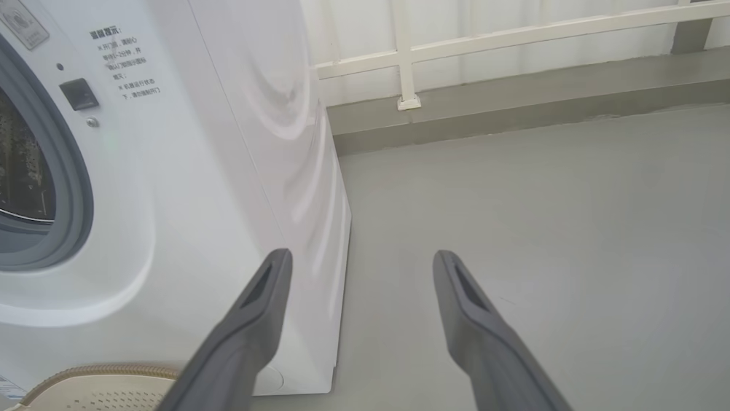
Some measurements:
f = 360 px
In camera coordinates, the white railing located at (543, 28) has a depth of 107cm.
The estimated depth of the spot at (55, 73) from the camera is 26cm.
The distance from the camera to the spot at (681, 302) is 54cm.
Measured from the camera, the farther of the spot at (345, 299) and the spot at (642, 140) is the spot at (642, 140).
